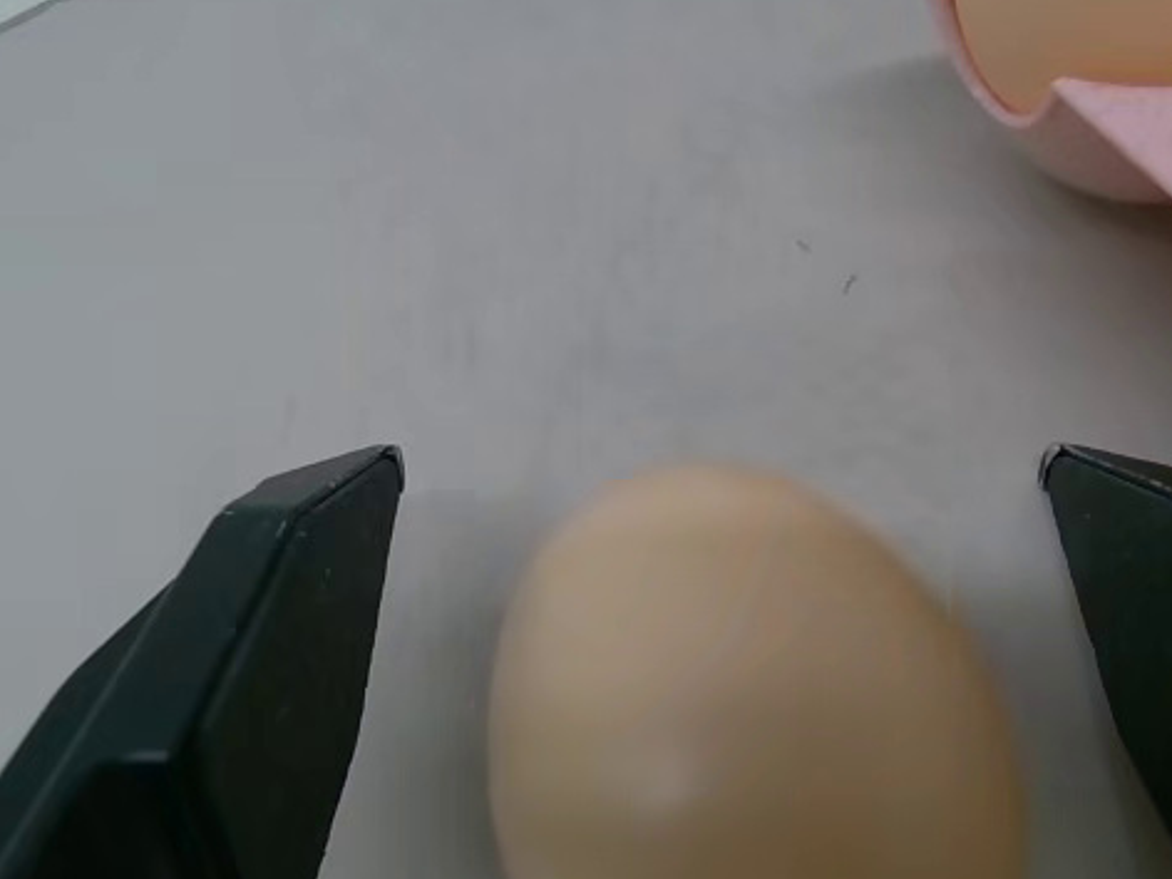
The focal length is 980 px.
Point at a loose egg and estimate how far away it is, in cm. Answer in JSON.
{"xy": [756, 741], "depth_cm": 6.9}
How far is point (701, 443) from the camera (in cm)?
11.5
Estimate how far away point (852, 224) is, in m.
0.128
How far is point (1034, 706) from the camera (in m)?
0.092
